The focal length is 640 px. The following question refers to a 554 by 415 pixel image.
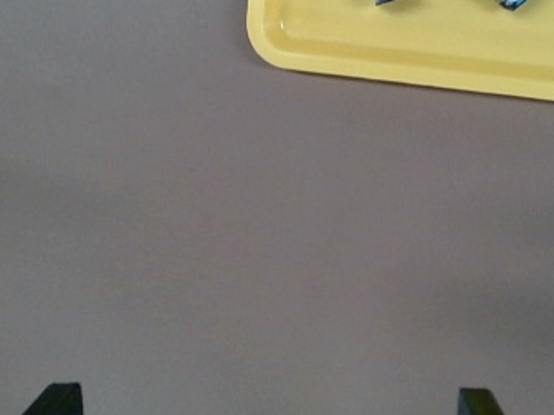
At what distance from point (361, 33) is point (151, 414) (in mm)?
451

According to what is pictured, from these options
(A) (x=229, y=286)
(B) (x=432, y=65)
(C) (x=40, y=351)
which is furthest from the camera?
(C) (x=40, y=351)

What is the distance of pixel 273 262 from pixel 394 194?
0.134m

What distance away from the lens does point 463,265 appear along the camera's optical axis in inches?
23.07

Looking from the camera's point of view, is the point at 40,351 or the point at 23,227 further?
the point at 40,351

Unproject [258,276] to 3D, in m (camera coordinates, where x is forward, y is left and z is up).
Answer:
(0.628, 0.017, -0.067)

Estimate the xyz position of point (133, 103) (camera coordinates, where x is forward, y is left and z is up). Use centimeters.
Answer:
(59.8, 13.3, 9.7)

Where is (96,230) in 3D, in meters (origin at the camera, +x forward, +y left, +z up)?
(0.646, 0.177, -0.022)

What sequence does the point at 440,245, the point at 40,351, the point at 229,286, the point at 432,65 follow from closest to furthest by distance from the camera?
1. the point at 432,65
2. the point at 440,245
3. the point at 229,286
4. the point at 40,351

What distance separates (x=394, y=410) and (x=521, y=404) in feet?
0.407

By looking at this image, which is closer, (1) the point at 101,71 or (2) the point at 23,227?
(1) the point at 101,71

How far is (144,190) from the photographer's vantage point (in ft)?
2.046

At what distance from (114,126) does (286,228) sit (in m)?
0.188

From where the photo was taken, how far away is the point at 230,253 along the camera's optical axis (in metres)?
0.626

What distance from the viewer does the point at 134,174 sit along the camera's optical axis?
0.620 meters

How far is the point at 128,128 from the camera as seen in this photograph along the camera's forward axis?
60.7 centimetres

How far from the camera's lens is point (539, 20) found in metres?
0.511

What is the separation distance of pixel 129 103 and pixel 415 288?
318 millimetres

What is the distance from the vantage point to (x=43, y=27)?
0.591 m

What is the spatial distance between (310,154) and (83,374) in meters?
0.347

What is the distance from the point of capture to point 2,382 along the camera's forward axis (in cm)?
72.5

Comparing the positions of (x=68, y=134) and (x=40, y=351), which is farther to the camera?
(x=40, y=351)

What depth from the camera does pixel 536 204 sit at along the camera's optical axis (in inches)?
21.91
